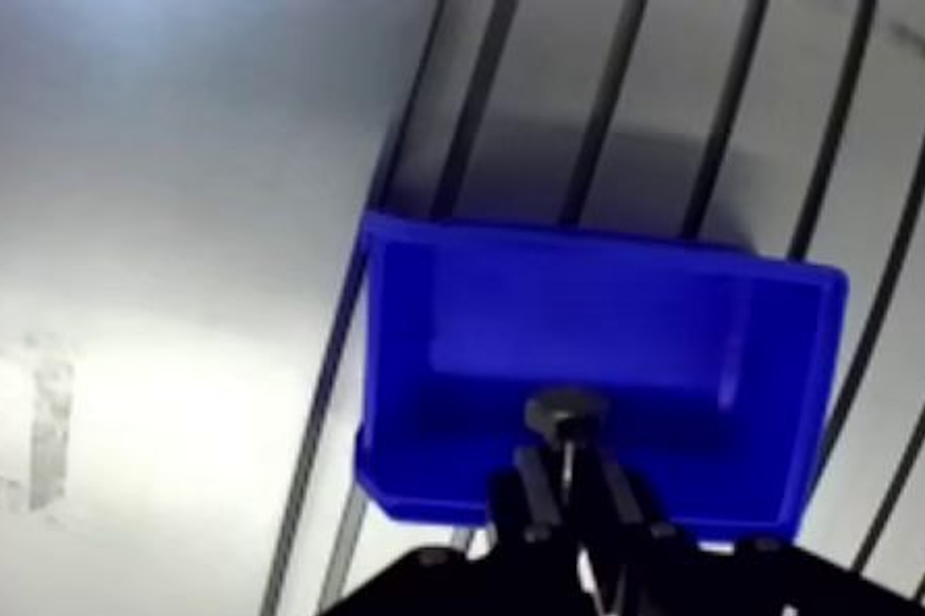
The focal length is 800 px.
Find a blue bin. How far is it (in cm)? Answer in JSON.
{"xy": [687, 328], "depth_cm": 32.3}
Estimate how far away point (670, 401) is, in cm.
33.3
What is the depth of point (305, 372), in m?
0.326
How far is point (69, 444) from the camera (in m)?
0.341
